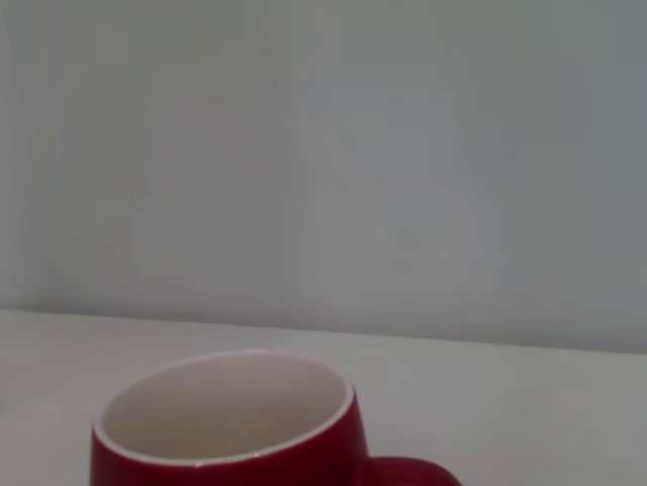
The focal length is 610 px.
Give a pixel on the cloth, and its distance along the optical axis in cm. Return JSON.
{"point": null, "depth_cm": null}
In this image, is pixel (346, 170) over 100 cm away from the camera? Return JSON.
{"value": false}
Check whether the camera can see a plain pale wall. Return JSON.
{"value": true}
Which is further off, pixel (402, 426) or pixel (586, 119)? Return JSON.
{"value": "pixel (586, 119)"}
